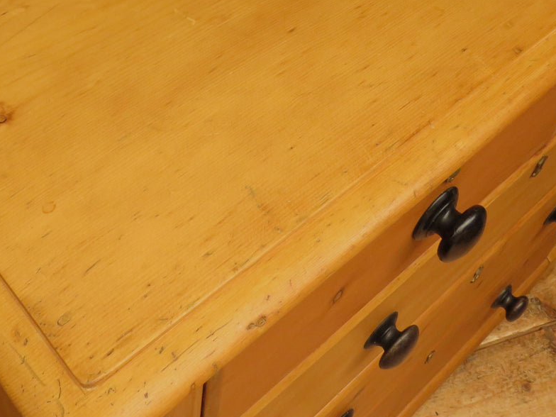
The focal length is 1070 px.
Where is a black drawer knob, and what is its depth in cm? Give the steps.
Pixel: (451, 225)
Edges: (424, 213), (479, 237)
Size in pixels = √((479 - 424)² + (237 - 213)²) = 60 px
Physical size ≈ 4.2 cm
Distance from the camera = focal length · physical size / size in pixels = 1070 · 4.2 / 60 = 74.9 cm
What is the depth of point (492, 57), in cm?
71.0
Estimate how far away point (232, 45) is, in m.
0.717
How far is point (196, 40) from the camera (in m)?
0.721
